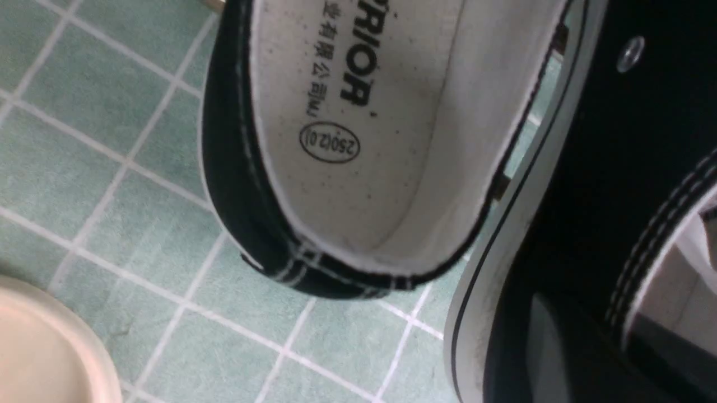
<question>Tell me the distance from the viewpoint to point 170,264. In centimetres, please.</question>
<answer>Somewhere near 22cm.</answer>
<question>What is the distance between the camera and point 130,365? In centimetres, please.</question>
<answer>I'd say 21cm.</answer>
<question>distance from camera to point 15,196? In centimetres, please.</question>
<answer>About 20cm.</answer>
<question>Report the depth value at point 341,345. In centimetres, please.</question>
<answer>Around 24cm.</answer>
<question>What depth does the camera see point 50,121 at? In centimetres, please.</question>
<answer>Depth: 21cm.</answer>
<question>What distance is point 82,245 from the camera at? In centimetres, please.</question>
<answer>The camera is 21cm from point 82,245.</answer>
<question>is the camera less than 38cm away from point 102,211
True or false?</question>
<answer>True</answer>
